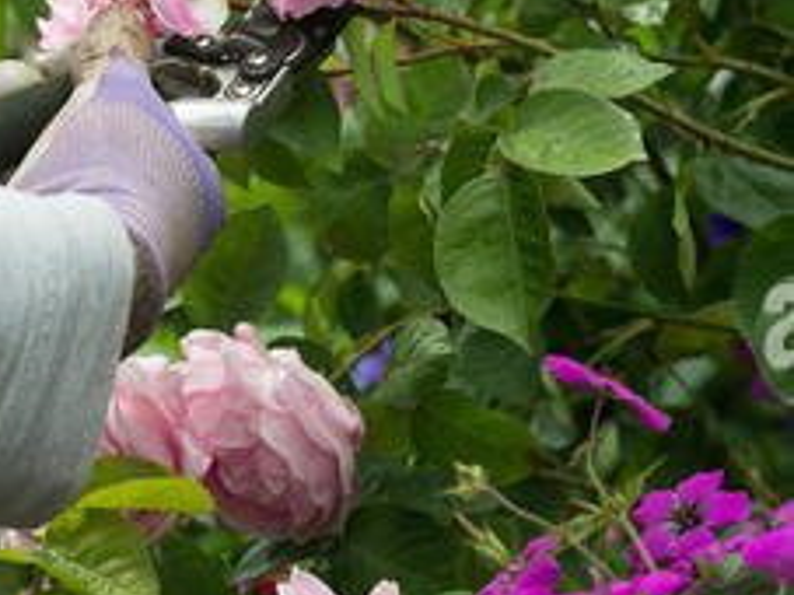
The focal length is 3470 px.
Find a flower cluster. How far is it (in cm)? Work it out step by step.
Pixel: (243, 432)
Opposite edges: (120, 372), (355, 488)
Size in pixels = sqrt((355 - 120)^2 + (488 - 372)^2) = 262 px
Physical size ≈ 11.2 cm
Distance = focal length * physical size / size in pixels = 3470 * 11.2 / 262 = 148.3 cm
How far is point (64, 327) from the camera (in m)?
1.262
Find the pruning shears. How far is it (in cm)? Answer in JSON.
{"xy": [183, 78], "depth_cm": 142.0}
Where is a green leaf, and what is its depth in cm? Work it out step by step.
Pixel: (498, 257)
Opposite edges: (484, 176), (522, 348)
Size in pixels = sqrt((522 - 484)^2 + (348 - 176)^2) = 176 px
Physical size ≈ 7.3 cm
Distance = focal length * physical size / size in pixels = 3470 * 7.3 / 176 = 143.9 cm
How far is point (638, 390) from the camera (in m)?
1.683
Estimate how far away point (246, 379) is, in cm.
147.0
